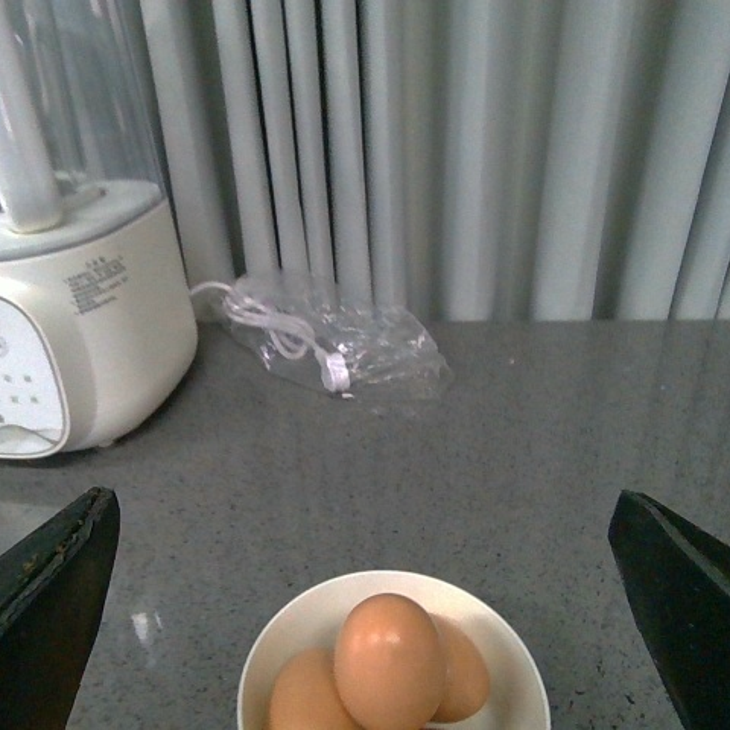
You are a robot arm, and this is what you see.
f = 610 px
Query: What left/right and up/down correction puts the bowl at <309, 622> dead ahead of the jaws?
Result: left 7 mm and down 162 mm
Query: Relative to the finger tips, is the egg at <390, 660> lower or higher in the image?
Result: lower
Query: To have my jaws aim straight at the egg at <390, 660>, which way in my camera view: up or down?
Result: down
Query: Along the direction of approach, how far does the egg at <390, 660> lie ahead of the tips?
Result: 56 mm
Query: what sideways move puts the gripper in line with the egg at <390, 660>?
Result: right 21 mm
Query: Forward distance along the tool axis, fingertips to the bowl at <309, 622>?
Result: 102 mm
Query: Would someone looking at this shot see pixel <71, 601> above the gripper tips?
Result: no
